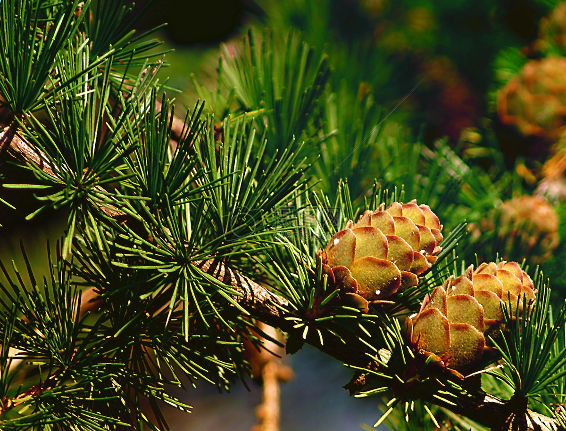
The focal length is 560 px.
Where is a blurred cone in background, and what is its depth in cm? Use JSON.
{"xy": [520, 230], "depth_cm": 18.0}
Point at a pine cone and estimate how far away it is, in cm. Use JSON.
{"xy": [466, 313], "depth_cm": 11.6}
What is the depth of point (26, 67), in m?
0.11
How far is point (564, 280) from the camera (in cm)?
18.6
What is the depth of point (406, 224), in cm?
11.9
